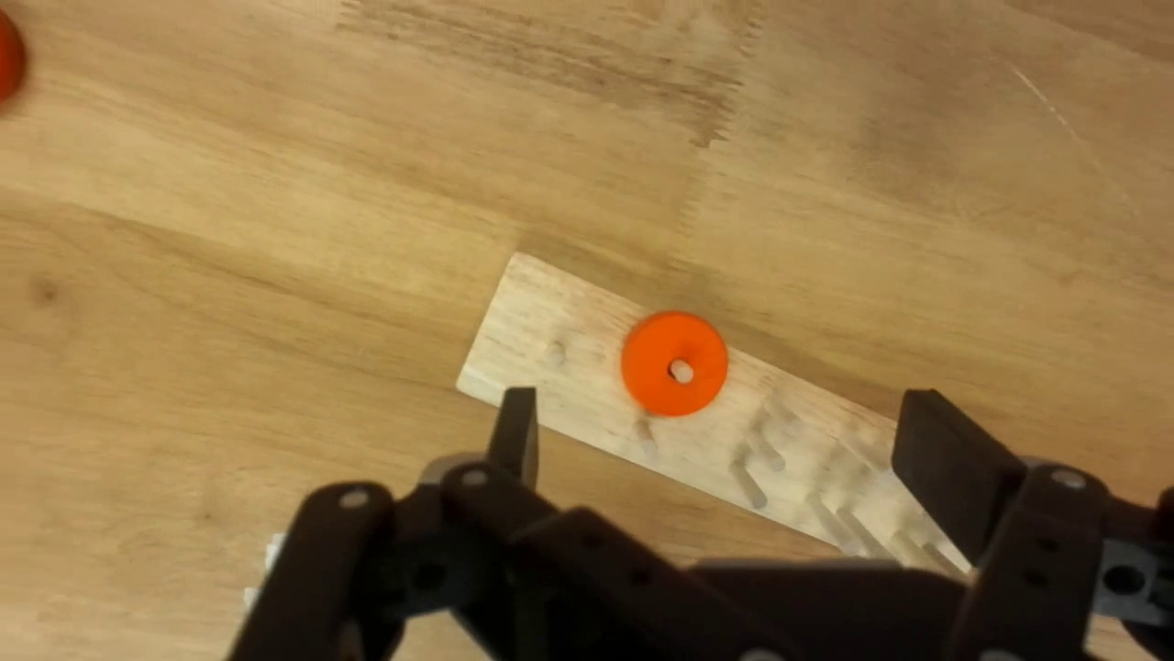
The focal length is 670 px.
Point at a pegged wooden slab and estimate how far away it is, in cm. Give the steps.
Location: (784, 448)
Endpoints: (706, 491), (760, 361)
Apparent size = √((760 − 706)² + (491 − 361)²) = 141 px
Physical size ≈ 5.4 cm
Depth = focal length × physical size / apparent size = 670 × 5.4 / 141 = 25.7 cm
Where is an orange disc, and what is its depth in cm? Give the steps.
Location: (674, 364)
Endpoints: (621, 364), (727, 364)
Apparent size = 727 − 621 = 106 px
Physical size ≈ 3.9 cm
Depth = focal length × physical size / apparent size = 670 × 3.9 / 106 = 24.7 cm
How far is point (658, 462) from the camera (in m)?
0.255
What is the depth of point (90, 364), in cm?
23.4
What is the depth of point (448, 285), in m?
0.239
